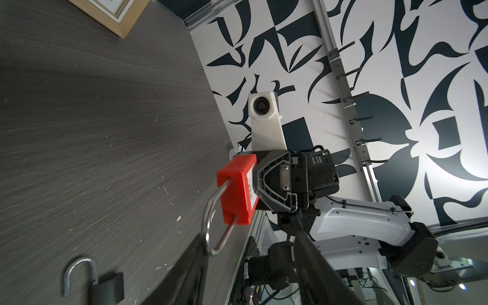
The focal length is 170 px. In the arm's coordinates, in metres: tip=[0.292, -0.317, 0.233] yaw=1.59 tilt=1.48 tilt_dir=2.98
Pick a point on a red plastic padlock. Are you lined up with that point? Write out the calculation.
Red plastic padlock: at (239, 198)
Spot straight below the gripper: (31, 300)
Offset right in the picture ≈ -0.001 m
Offset up in the picture ≈ 0.029 m
Picture right, in the arm's axes = (cos(yaw), sin(yaw)) = (cos(1.59), sin(1.59)) = (-0.019, 1.000)
Picture up, in the arm's axes = (-sin(yaw), cos(yaw)) = (-1.000, -0.019)
Move = offset right * picture right + offset up * picture up = -0.001 * (-0.019, 1.000) + 0.029 * (-1.000, -0.019) = (-0.029, -0.002) m
Goal = tip + move = (0.292, -0.317) + (-0.029, -0.002) = (0.263, -0.319) m
Distance to move = sqrt((-0.029)^2 + (-0.002)^2) = 0.029 m
Lined up (within 0.02 m)? 0.029 >= 0.02, so no
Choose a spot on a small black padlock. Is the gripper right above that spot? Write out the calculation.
Small black padlock: at (107, 291)
Spot straight below the gripper: (31, 300)
Offset right in the picture ≈ 0.054 m
Offset up in the picture ≈ 0.016 m
Picture right, in the arm's axes = (cos(yaw), sin(yaw)) = (cos(1.59), sin(1.59)) = (-0.019, 1.000)
Picture up, in the arm's axes = (-sin(yaw), cos(yaw)) = (-1.000, -0.019)
Move = offset right * picture right + offset up * picture up = 0.054 * (-0.019, 1.000) + 0.016 * (-1.000, -0.019) = (-0.017, 0.054) m
Goal = tip + move = (0.292, -0.317) + (-0.017, 0.054) = (0.275, -0.263) m
Distance to move = sqrt((-0.017)^2 + 0.054^2) = 0.057 m
Lined up (within 0.02 m)? 0.057 >= 0.02, so no
